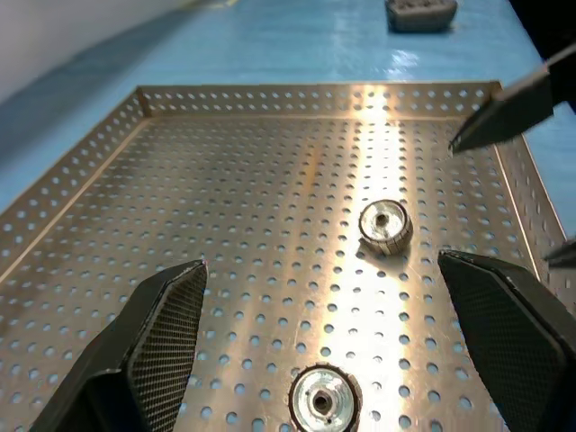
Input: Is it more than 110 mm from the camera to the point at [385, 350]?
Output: yes
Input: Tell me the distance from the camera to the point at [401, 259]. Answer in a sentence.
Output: Looking through the camera, the point at [401, 259] is about 251 mm away.
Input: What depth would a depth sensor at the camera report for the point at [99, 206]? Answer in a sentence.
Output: The z-distance from the camera to the point at [99, 206] is 329 mm.
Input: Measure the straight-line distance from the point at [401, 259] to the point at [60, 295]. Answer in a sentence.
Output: Going straight from the point at [401, 259] to the point at [60, 295] covers 254 mm.
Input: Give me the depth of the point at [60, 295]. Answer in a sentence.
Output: As far as I can tell, the point at [60, 295] is 265 mm from the camera.
